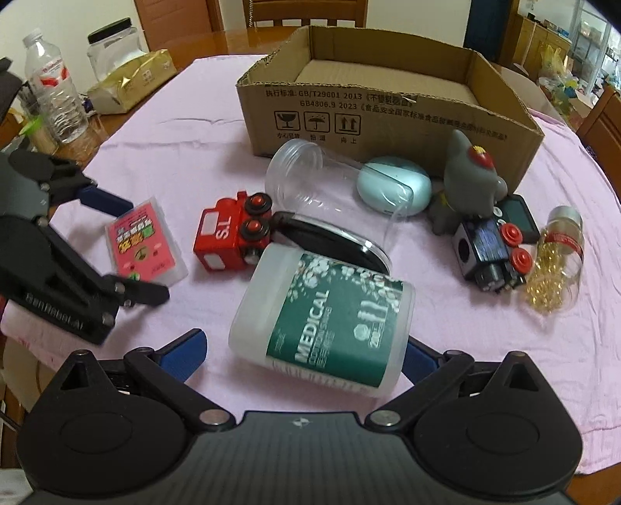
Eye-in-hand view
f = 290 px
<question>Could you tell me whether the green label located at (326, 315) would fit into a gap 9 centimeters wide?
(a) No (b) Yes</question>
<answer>b</answer>
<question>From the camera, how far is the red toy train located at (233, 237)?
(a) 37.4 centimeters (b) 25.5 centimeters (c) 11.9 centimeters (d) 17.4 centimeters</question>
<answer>d</answer>
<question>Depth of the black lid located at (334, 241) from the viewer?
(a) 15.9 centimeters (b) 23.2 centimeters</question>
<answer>a</answer>
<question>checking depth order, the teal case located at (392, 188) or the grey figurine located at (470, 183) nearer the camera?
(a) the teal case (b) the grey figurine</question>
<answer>b</answer>
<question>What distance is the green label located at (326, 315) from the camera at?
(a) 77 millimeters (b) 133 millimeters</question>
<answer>b</answer>
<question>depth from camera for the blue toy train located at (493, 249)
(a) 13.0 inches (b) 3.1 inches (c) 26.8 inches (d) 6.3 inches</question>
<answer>d</answer>
